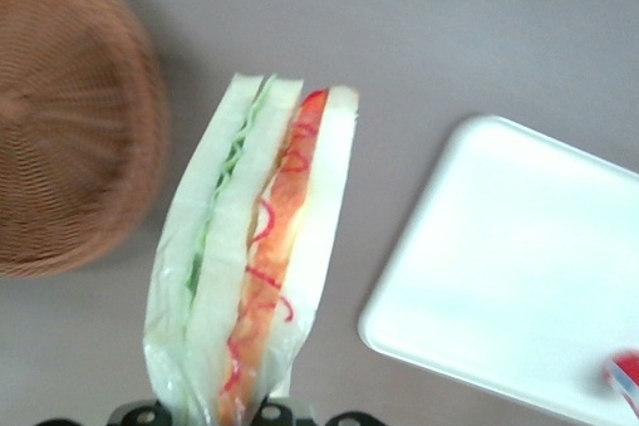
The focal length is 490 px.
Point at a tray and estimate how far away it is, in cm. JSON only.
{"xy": [534, 269], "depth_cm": 48.4}
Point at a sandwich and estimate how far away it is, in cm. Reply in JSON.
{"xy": [254, 269], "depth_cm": 12.6}
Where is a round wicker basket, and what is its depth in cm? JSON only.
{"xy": [0, 93], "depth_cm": 41.6}
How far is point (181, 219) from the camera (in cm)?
13.8
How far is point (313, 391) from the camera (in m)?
0.524
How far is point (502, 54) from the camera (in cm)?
41.6
